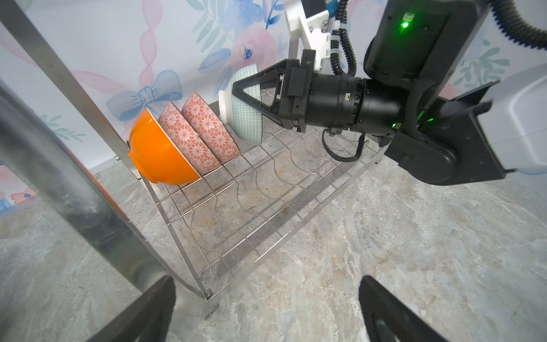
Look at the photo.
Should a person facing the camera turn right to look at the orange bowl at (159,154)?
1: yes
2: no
1
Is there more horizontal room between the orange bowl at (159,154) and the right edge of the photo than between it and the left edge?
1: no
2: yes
2
